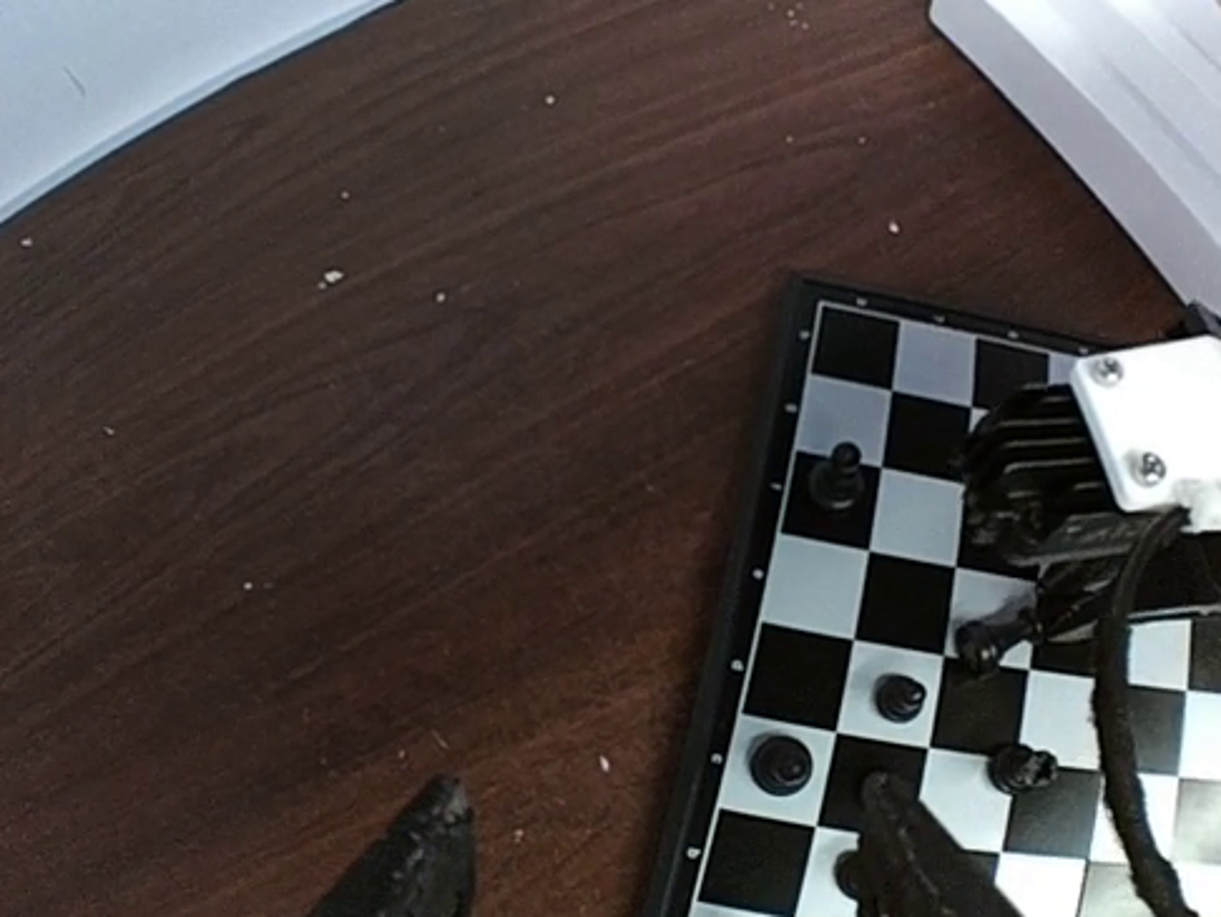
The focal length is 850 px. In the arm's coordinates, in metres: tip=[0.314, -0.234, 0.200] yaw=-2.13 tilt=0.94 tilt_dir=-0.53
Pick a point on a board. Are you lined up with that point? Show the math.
Board: at (840, 601)
Spot straight below the gripper: (686, 818)
Offset right in the image ≈ 0.051 m
Offset up in the image ≈ 0.071 m
Image right, in the arm's axes = (cos(yaw), sin(yaw)) = (cos(-2.13), sin(-2.13)) = (-0.531, -0.848)
Image up, in the arm's axes = (-sin(yaw), cos(yaw)) = (0.848, -0.531)
Move = offset right * image right + offset up * image up = 0.051 * (-0.531, -0.848) + 0.071 * (0.848, -0.531) = (0.033, -0.081) m
Target = tip + move = (0.314, -0.234) + (0.033, -0.081) = (0.347, -0.315) m
Length of the move = sqrt(0.033^2 + (-0.081)^2) = 0.087 m
Lined up (within 0.02 m)? 0.087 >= 0.02, so no
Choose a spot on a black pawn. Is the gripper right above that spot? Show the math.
Black pawn: at (782, 765)
Spot straight below the gripper: (686, 818)
Offset right in the image ≈ 0.029 m
Offset up in the image ≈ 0.017 m
Image right, in the arm's axes = (cos(yaw), sin(yaw)) = (cos(-2.13), sin(-2.13)) = (-0.531, -0.848)
Image up, in the arm's axes = (-sin(yaw), cos(yaw)) = (0.848, -0.531)
Move = offset right * image right + offset up * image up = 0.029 * (-0.531, -0.848) + 0.017 * (0.848, -0.531) = (-0.001, -0.034) m
Target = tip + move = (0.314, -0.234) + (-0.001, -0.034) = (0.313, -0.268) m
Length of the move = sqrt((-0.001)^2 + (-0.034)^2) = 0.034 m
Lined up (within 0.02 m)? 0.034 >= 0.02, so no
